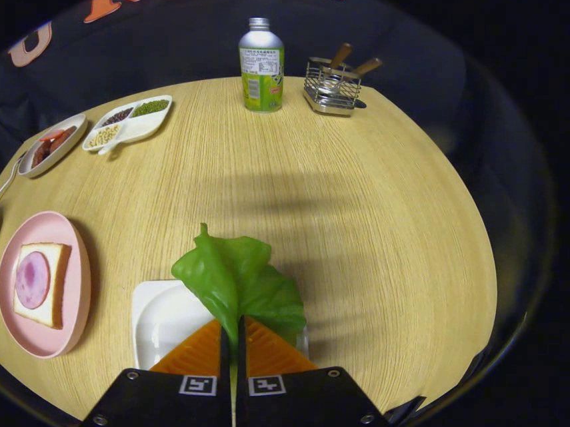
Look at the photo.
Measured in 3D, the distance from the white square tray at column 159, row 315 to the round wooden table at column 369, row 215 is 9.0 inches.
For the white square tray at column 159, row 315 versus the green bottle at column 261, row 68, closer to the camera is the white square tray.
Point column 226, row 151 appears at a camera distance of 10.0 inches.
